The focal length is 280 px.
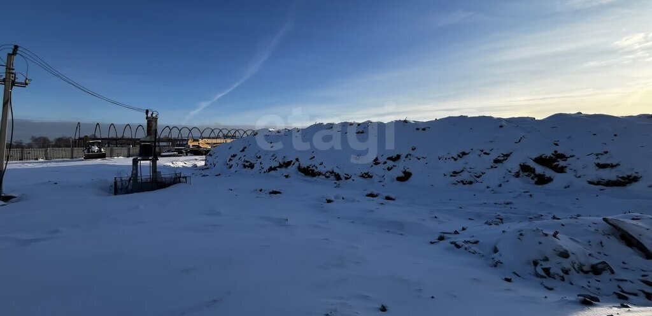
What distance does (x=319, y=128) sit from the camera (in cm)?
2395

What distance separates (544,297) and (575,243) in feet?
6.96

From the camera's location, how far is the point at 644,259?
17.0ft

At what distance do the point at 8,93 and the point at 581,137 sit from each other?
25956mm

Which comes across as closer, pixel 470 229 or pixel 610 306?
pixel 610 306

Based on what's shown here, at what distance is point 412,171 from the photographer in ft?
51.9

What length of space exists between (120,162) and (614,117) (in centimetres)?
3891

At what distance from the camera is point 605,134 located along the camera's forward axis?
1413 centimetres

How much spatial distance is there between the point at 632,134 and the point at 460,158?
765cm

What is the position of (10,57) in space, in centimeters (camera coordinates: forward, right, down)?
(1146, -1271, -407)

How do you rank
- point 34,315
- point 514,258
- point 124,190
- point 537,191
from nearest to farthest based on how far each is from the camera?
1. point 34,315
2. point 514,258
3. point 537,191
4. point 124,190

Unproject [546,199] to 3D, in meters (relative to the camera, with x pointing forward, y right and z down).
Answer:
(11.02, 8.55, 1.62)

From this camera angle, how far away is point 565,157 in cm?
1365

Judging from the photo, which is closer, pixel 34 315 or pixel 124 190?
pixel 34 315

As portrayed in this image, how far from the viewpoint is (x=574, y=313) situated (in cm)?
348

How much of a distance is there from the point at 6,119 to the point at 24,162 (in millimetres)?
24963

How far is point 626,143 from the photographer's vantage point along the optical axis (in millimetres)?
13172

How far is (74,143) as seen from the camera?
54.1 m

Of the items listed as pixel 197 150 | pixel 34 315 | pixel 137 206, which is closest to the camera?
pixel 34 315

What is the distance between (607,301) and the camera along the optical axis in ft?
13.5

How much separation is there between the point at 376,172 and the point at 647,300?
41.8 ft

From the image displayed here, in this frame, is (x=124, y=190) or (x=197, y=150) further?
(x=197, y=150)

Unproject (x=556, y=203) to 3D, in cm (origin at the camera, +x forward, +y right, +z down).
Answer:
(1044, 847, 167)
